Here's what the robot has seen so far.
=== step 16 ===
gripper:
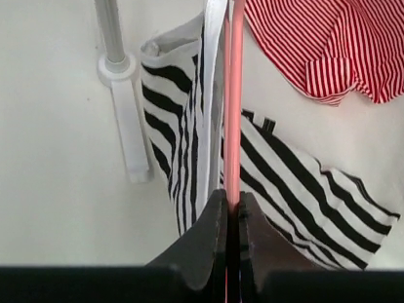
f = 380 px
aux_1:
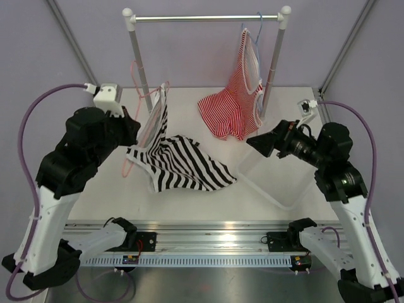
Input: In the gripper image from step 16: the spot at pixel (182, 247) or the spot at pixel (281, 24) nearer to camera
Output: The spot at pixel (182, 247).
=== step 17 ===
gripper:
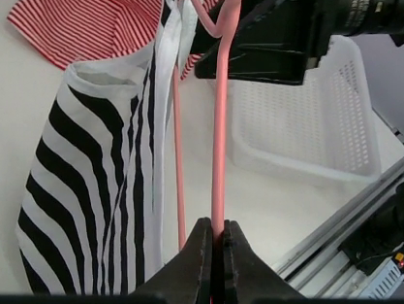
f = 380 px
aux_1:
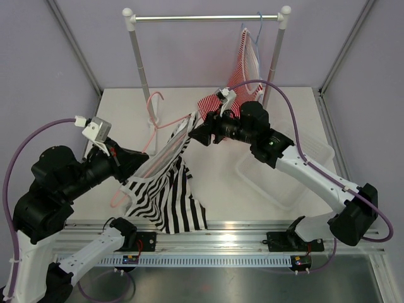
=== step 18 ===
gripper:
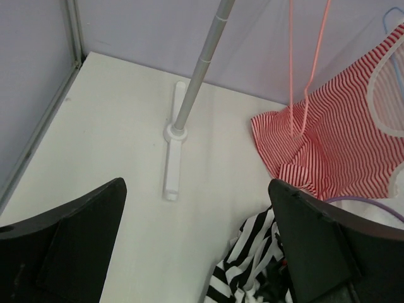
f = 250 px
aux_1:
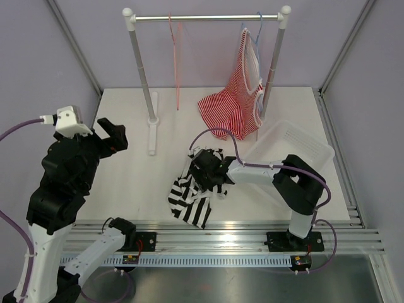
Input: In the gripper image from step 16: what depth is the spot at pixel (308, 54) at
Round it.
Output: About 0.64 meters.
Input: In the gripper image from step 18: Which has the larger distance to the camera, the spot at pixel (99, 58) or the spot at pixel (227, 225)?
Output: The spot at pixel (99, 58).
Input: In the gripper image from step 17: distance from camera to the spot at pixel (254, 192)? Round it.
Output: About 0.64 meters.
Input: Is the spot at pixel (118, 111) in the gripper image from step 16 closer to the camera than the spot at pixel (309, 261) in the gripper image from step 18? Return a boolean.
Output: False
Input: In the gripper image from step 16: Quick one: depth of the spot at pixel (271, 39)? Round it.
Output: About 0.64 meters.
